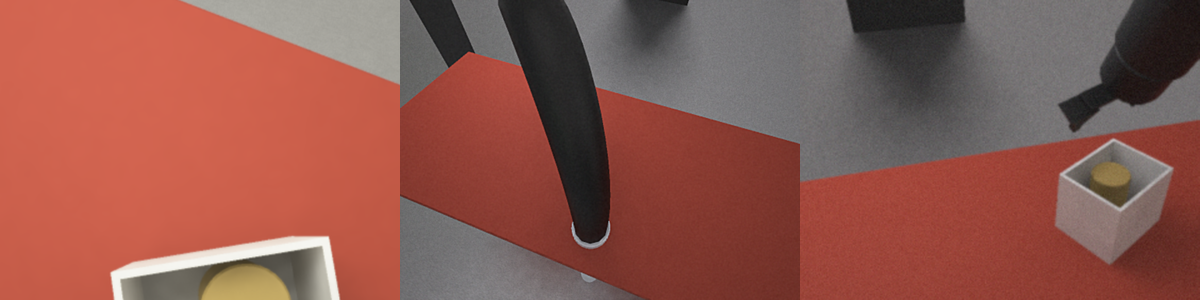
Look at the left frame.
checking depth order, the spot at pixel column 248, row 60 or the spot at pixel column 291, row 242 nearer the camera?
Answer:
The spot at pixel column 291, row 242.
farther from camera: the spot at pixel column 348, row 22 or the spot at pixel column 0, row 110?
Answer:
The spot at pixel column 348, row 22.
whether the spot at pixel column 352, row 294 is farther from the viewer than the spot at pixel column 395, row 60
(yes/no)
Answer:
No.
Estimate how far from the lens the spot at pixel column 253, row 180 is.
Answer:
~29.3 centimeters.
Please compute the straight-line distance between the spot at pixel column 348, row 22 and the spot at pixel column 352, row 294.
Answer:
~102.6 centimeters.
